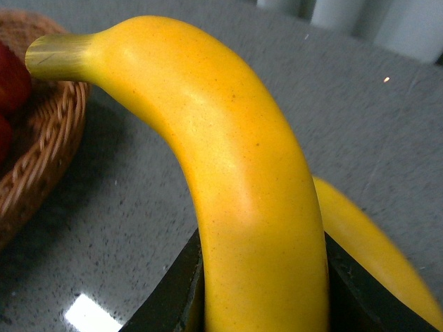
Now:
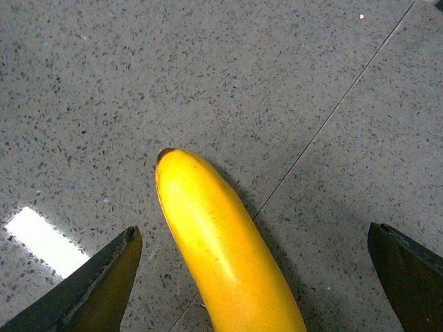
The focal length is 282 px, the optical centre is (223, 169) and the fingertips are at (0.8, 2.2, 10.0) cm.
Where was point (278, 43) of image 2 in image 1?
[336, 106]
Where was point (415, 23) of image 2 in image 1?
[424, 77]
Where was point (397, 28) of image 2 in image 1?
[413, 82]
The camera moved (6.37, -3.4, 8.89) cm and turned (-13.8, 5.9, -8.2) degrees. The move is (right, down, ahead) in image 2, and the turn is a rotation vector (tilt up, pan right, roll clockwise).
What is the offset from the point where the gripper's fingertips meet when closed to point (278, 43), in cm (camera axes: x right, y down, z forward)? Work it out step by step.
In image 1: (336, 106)
Lens distortion: small
Corrected for the turn = (336, 106) rotated by (13.8, -5.9, 8.2) degrees = (324, 49)
Parallax in x = 324 - 278 = 46 px
Pixels from centre = 324 - 223 = 101 px
Depth = (focal length * move right - pixels from centre * move ahead) / parallax = (282 * 6.37 - 101 * 8.89) / 46 = (1796.34 - 897.89) / 46 = 898.45 / 46 = 19.5 cm
Right of the camera = (x - centre x) * depth / focal length = (278 - 223) * 19.5 / 282 = 3.8 cm
Down from the camera = (y - centre y) * depth / focal length = (43 - 169) * 19.5 / 282 = -8.7 cm
From the fingertips = (right, down, depth) - fingertips = (3.8, -8.7, 19.5) - (0.8, 2.2, 10.0) = (3.0, -10.9, 9.5) cm
Between the fingers? no
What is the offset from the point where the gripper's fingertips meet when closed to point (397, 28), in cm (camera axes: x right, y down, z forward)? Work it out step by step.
In image 1: (413, 82)
Lens distortion: small
Corrected for the turn = (413, 82) rotated by (13.8, -5.9, 8.2) degrees = (404, 38)
Parallax in y = 38 - 28 = 10 px
Pixels from centre = 38 - 169 = -131 px
Depth = (focal length * move down - pixels from centre * move ahead) / parallax = (282 * (-3.4) - (-131) * 8.89) / 10 = (-958.8 - (-1164.59)) / 10 = 205.79 / 10 = 20.6 cm
Right of the camera: about 12.9 cm
Down from the camera: about -10.5 cm
From the fingertips = (right, down, depth) - fingertips = (12.9, -10.5, 20.6) - (0.8, 2.2, 10.0) = (12.1, -12.7, 10.6) cm
Between the fingers? no
